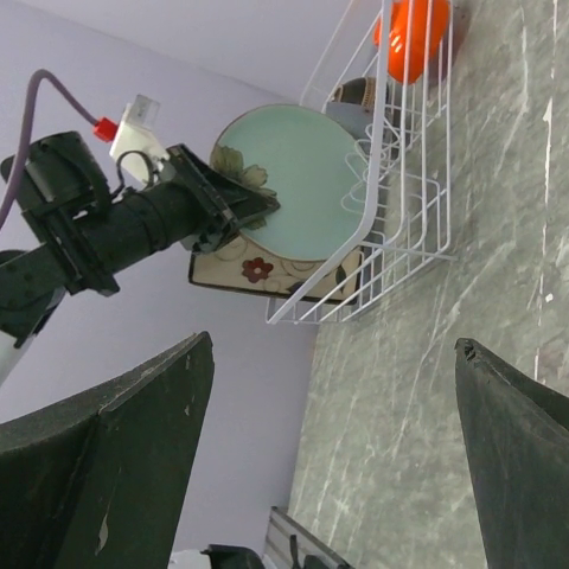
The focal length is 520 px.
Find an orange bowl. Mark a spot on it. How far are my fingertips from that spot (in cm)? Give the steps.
Where the fingertips would meet: at (330, 347), depth ≈ 14.9 cm
Orange bowl: at (416, 36), depth ≈ 60.2 cm
Forward = object depth − fingertip depth = 60.2 − 14.9 = 45.3 cm
Right of the fingertips ≈ 8.3 cm
Down from the fingertips ≈ -30.8 cm
Total distance = √(forward² + right² + down²) = √(45.3² + 8.3² + (-30.8)²) = 55.4 cm
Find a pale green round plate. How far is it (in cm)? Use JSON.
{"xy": [283, 147], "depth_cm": 59.6}
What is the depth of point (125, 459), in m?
0.091
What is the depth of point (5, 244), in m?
0.732
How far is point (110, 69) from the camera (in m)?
0.853
